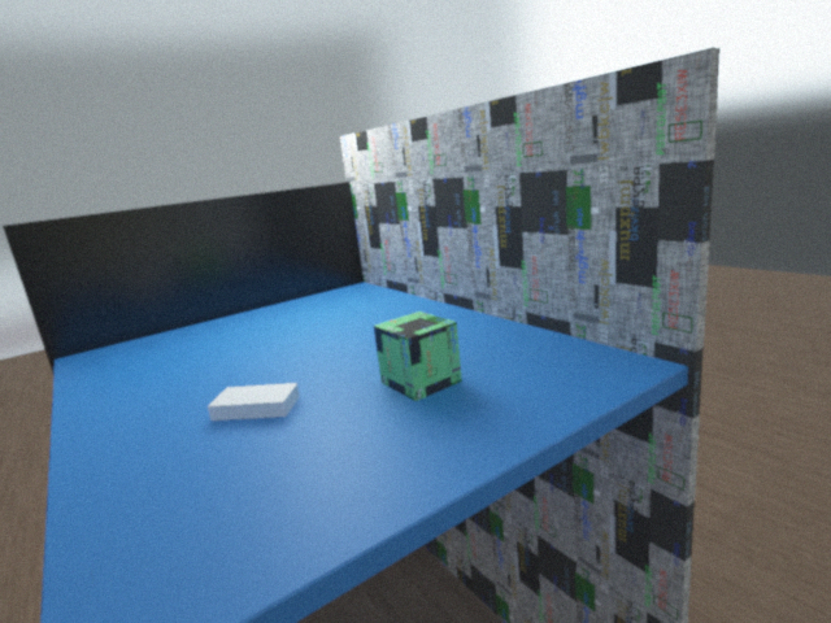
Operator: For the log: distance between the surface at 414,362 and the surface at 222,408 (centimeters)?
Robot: 27.9
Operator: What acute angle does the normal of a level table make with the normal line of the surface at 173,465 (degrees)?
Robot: 0
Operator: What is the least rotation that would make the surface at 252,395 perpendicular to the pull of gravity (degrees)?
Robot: 0
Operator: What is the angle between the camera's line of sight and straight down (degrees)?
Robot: 74
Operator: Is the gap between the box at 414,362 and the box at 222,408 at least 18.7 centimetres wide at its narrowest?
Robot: No.
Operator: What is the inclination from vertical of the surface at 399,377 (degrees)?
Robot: 0
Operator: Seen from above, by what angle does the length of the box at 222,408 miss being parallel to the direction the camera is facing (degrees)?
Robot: 83
